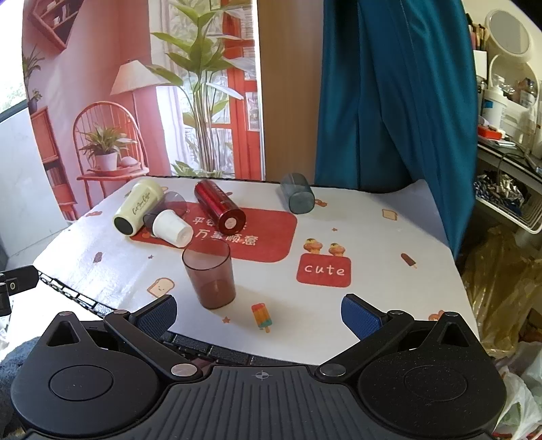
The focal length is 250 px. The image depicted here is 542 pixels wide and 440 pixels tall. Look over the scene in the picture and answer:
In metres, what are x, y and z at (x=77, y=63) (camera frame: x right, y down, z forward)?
(-0.780, -0.730, 0.656)

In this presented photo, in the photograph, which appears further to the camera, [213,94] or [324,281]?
[213,94]

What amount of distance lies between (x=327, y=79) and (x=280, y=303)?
0.497 metres

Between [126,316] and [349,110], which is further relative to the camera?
[349,110]

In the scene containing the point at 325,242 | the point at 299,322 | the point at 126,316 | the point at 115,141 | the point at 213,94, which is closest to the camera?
the point at 126,316

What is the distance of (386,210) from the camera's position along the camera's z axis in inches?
22.38

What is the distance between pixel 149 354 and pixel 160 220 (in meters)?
0.451

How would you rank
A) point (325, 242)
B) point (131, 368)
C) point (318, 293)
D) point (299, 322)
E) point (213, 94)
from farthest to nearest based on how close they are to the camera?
point (213, 94) → point (325, 242) → point (318, 293) → point (299, 322) → point (131, 368)

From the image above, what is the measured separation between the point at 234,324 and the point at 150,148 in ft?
2.811

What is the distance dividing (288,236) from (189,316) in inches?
9.86

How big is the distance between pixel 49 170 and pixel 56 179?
7.2cm

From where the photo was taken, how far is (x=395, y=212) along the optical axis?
0.558m

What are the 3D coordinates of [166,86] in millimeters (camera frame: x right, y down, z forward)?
(-345, -545, 756)

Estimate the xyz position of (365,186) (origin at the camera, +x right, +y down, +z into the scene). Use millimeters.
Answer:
(284, -137, 645)

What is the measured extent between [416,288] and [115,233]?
0.652m

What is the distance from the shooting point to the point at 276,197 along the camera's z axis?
0.641 metres

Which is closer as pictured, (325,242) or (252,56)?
(325,242)

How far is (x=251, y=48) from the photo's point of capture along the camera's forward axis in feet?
2.182

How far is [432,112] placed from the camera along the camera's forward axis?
0.327 metres

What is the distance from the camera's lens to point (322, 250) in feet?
1.525

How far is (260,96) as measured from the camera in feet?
2.519

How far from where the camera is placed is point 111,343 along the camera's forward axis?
0.076 m

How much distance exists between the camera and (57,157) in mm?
936
